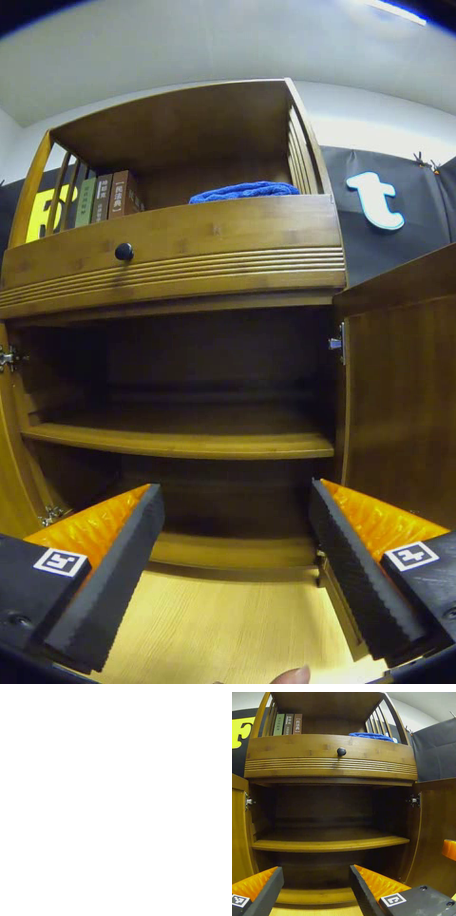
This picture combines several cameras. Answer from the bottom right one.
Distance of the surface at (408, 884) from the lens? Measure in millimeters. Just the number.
398

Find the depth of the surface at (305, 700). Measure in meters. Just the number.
0.539

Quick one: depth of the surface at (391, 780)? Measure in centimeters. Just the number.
42.2

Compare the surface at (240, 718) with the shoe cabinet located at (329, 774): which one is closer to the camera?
shoe cabinet located at (329, 774)

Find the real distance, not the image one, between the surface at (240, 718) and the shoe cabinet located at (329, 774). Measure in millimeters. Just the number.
989

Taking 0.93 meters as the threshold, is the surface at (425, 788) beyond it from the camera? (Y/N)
N

